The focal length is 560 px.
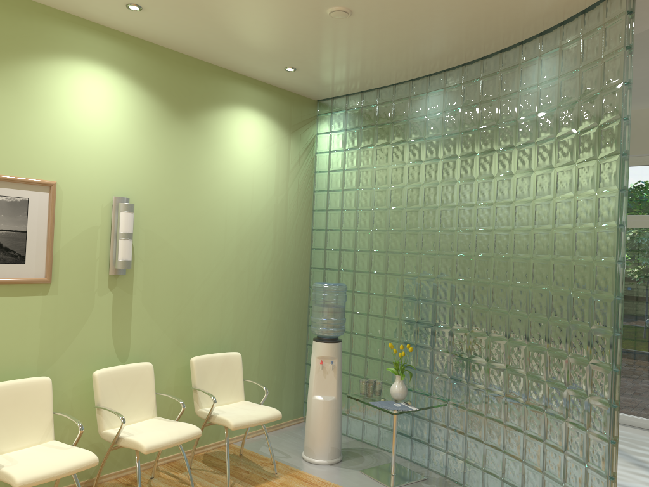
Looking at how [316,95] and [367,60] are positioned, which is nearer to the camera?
[367,60]

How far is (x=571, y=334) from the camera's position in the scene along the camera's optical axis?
11.4 feet

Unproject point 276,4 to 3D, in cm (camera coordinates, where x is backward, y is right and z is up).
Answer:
(-360, -31, 153)

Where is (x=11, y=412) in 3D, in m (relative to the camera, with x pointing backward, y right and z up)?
(-3.49, -1.94, -1.05)

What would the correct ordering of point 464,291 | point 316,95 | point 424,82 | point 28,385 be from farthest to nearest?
point 316,95 > point 424,82 > point 464,291 > point 28,385

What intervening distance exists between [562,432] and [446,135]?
8.01 ft

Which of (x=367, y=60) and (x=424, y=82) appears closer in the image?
(x=367, y=60)

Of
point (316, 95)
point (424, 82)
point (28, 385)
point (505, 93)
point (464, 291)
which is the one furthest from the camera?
point (316, 95)

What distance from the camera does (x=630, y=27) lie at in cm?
315

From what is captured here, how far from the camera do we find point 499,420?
4.09 meters

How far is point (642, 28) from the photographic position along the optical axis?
3.72 m

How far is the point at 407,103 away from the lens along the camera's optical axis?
5.07 meters

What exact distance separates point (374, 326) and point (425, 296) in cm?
67

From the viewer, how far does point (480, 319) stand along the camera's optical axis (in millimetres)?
4308

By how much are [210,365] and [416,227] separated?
2110 mm

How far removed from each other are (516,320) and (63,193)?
10.8 ft

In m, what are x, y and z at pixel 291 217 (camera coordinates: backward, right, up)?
(-5.64, -0.33, 0.26)

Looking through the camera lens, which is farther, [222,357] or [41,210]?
[222,357]

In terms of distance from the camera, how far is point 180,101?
461cm

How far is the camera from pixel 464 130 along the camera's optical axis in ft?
14.9

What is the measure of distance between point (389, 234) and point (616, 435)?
8.39ft

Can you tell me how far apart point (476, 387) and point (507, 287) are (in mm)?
838

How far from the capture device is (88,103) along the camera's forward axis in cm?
401
